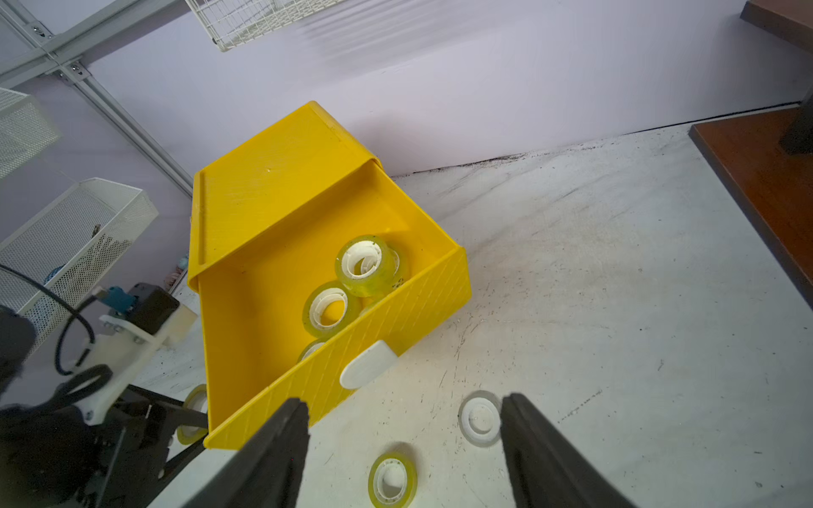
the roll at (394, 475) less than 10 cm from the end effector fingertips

No.

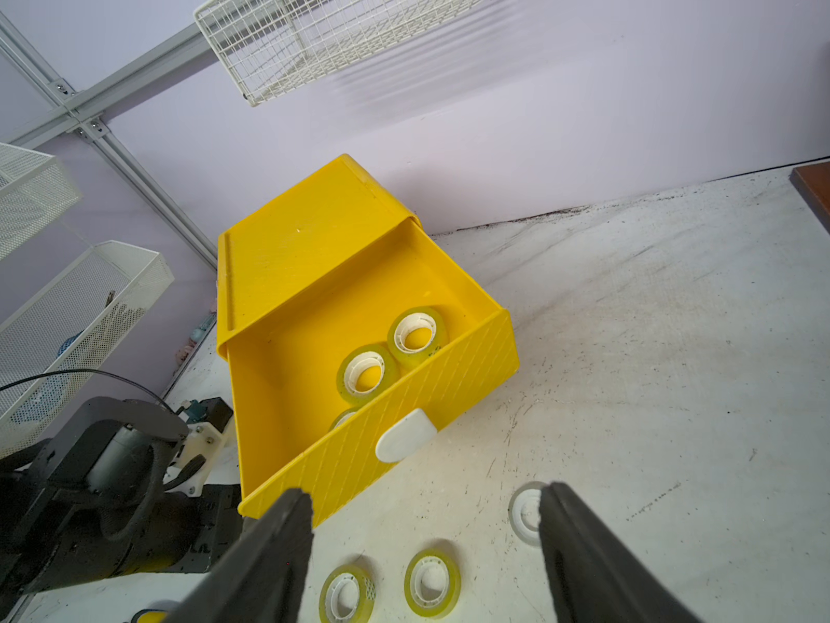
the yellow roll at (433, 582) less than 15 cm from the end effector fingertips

No.

